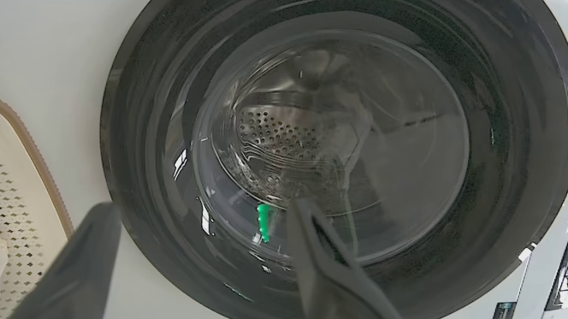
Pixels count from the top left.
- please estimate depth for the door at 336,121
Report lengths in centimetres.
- ~48.5 cm.
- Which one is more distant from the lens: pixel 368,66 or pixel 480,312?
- Pixel 480,312.
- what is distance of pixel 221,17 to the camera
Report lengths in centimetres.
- ~35.9 cm.
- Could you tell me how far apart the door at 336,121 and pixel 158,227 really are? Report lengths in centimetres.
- ~23.5 cm.
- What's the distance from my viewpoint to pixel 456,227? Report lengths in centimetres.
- ~47.7 cm.
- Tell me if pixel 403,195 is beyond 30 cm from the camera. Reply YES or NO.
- YES.
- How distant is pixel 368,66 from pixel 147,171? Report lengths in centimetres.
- ~25.2 cm.
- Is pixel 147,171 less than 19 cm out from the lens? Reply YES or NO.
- NO.
